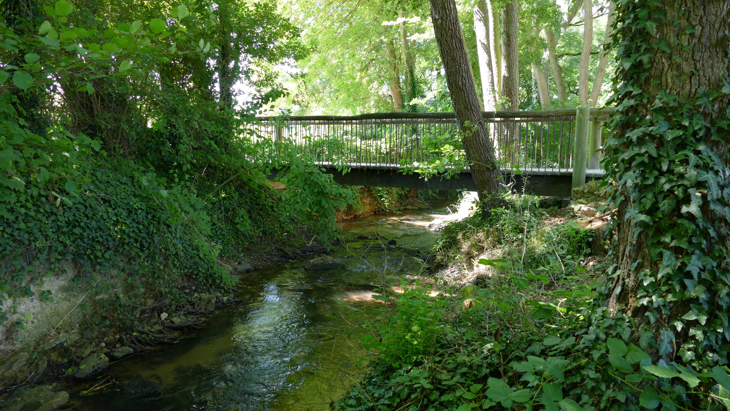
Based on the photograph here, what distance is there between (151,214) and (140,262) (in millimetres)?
676

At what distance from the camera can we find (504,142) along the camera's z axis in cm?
853

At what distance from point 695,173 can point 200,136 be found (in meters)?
7.58

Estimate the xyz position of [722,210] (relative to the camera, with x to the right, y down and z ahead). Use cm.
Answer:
(179, 2, 212)

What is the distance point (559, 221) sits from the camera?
6.72 metres

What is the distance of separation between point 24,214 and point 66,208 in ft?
1.32

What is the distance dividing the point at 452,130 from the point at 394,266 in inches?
127

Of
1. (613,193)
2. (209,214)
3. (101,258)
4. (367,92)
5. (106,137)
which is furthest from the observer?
(367,92)

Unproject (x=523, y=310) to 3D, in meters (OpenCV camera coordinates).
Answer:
(1.16, 0.77, 3.11)

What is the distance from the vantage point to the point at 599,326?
2473mm

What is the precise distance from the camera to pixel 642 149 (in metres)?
2.28

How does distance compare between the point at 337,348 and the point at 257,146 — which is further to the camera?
the point at 257,146

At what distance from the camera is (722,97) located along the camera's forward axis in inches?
85.7

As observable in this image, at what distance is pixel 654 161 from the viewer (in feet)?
7.48

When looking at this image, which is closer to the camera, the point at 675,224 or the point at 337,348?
the point at 675,224

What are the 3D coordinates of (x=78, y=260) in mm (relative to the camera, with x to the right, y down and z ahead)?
(-3426, 662, 5062)

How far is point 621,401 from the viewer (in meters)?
2.06

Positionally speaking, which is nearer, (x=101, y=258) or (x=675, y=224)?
(x=675, y=224)

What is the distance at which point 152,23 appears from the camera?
2.21m

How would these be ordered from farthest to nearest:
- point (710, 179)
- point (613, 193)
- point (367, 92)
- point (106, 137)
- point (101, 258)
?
point (367, 92) > point (106, 137) > point (101, 258) > point (613, 193) > point (710, 179)

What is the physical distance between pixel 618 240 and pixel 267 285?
6.38m

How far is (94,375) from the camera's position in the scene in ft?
15.6

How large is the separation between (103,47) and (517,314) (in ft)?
11.0
